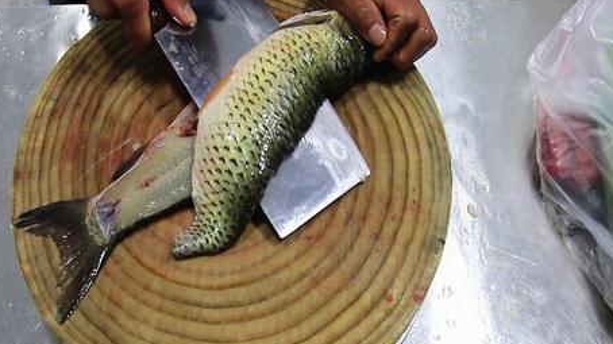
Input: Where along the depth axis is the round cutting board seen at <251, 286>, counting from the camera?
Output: 28.3 inches
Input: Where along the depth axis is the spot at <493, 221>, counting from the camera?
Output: 32.1 inches
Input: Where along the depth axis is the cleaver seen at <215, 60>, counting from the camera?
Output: 30.5 inches
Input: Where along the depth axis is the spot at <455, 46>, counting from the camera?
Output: 35.0 inches
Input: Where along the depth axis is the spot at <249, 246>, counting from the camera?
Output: 29.0 inches
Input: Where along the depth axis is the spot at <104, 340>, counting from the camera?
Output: 27.2 inches
